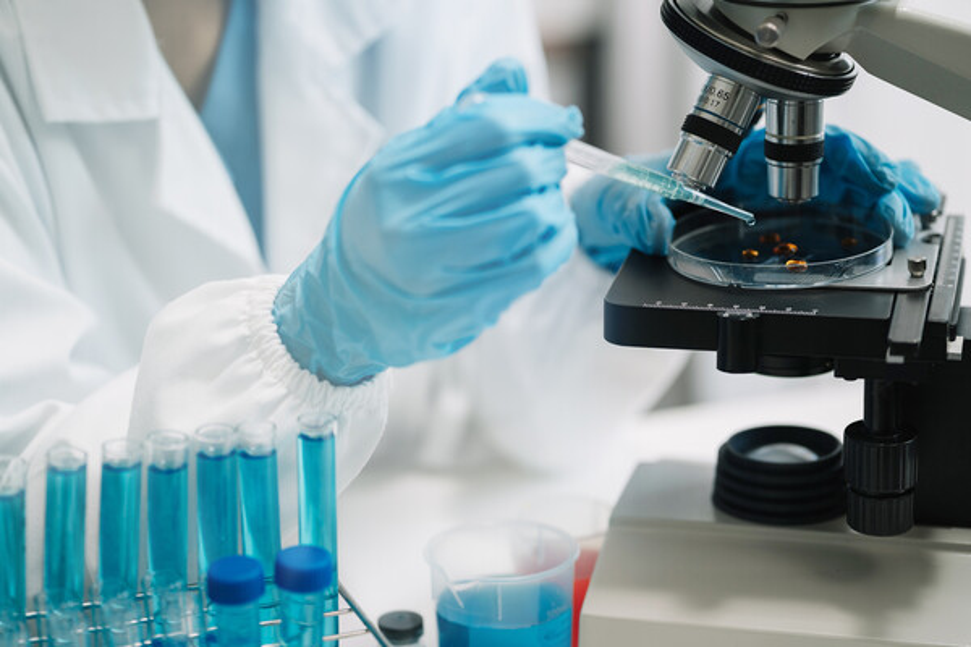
How long would a straight line from the petri dish lid @ 777,249 to the pipette @ 646,178 be?
(a) 81 cm (b) 18 cm (c) 8 cm (d) 38 cm
(c)
How long would a straight line from the blue latex glove @ 436,235 to the test tube @ 319,495 be?
(a) 16 cm (b) 10 cm (c) 37 cm (d) 24 cm
(b)
How long would a straight line from the point at 719,513 to the point at 152,287 be?
(a) 15 cm (b) 31 cm
(b)
How long would a straight line from the point at 683,224 to the point at 486,555 be?
(a) 50 cm (b) 29 cm (c) 87 cm (d) 17 cm
(d)
Which has the larger distance to the camera, the petri dish lid @ 777,249 or the blue latex glove @ 436,235?
(a) the blue latex glove (b) the petri dish lid
(b)
Let me know whether the test tube @ 319,495 is farther from the camera than 96 cm.
(a) Yes (b) No
(b)
Identify whichever of the point at 152,287 and the pipette @ 646,178 lies farther from the camera.
(a) the point at 152,287 (b) the pipette @ 646,178
(a)
is the point at 486,555 closer than 49 cm to the camera
(a) Yes (b) No
(b)
